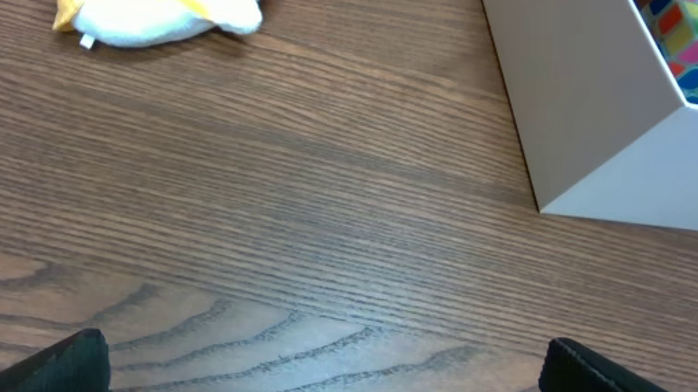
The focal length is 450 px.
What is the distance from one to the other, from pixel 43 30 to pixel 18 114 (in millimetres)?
55

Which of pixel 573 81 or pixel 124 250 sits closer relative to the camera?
pixel 124 250

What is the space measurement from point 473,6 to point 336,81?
0.143m

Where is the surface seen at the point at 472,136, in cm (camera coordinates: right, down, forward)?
(7.1, -3.5, 26.2)

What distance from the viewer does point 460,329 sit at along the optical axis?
20.0 centimetres

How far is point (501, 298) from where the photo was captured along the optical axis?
0.700 feet

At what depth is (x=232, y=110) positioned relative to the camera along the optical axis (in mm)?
227

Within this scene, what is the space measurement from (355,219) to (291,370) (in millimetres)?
75

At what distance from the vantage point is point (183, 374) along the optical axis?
6.37 inches

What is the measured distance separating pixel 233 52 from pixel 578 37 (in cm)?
18.0

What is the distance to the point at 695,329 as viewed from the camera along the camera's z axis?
234mm

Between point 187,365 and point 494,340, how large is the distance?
0.430 feet

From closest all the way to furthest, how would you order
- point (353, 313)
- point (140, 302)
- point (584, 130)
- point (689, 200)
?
1. point (140, 302)
2. point (353, 313)
3. point (584, 130)
4. point (689, 200)

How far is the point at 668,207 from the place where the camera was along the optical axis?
245 millimetres

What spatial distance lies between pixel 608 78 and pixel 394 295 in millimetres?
137

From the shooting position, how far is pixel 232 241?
0.192 meters

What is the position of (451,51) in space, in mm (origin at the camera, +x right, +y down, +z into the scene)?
(68, -96, 297)

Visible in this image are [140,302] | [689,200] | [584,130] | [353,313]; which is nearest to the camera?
[140,302]

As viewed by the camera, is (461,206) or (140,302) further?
(461,206)

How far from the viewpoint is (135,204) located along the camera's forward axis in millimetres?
189

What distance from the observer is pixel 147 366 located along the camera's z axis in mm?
160

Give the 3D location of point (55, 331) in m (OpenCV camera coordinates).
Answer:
(-0.108, 0.050, 0.157)
